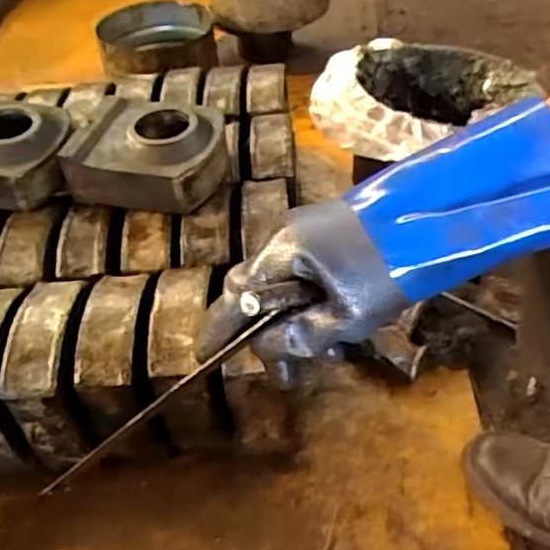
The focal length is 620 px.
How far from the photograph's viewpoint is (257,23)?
4.703 ft

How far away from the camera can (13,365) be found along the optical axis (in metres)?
0.640

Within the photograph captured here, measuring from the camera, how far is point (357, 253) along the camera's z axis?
1.044ft

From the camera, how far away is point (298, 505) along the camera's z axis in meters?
0.700

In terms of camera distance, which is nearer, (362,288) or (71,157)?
(362,288)

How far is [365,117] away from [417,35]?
89.2 centimetres

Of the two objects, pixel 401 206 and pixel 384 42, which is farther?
pixel 384 42

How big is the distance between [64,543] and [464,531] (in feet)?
1.445

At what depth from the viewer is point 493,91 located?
1.102 m

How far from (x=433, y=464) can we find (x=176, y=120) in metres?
0.557

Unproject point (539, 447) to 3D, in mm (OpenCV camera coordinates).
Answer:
(292, 191, 681)

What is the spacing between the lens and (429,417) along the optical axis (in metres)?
0.778

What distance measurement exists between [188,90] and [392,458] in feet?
2.377

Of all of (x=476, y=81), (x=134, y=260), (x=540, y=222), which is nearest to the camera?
(x=540, y=222)

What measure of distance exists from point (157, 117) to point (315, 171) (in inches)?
17.07

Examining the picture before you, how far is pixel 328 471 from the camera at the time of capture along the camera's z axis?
727 mm

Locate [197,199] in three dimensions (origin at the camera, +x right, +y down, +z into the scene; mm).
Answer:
(-100, -98, 798)

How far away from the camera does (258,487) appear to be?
0.714 meters

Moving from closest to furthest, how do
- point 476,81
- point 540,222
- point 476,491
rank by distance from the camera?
point 540,222 → point 476,491 → point 476,81

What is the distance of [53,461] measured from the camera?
0.727 meters

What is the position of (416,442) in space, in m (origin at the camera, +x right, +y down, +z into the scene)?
(0.172, 0.204, 0.747)

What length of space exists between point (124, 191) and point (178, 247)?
9.9 centimetres

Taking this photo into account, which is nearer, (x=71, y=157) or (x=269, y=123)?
(x=71, y=157)
